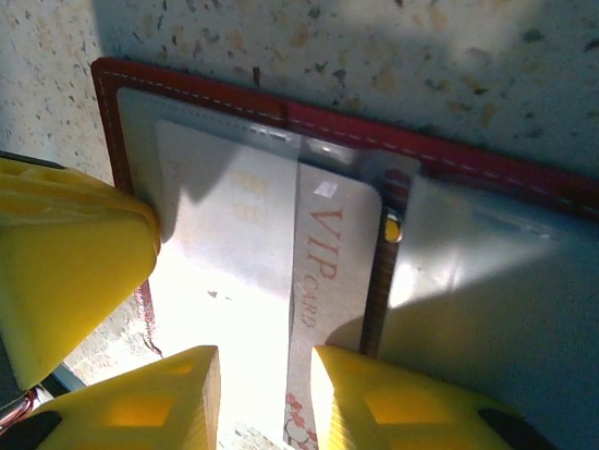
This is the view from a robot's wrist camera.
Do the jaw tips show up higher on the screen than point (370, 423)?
Yes.

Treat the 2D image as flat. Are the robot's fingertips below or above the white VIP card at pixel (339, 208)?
In the 2D image, the robot's fingertips are below the white VIP card at pixel (339, 208).

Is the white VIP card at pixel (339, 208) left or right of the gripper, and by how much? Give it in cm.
I'd say 1.2 centimeters to the right.

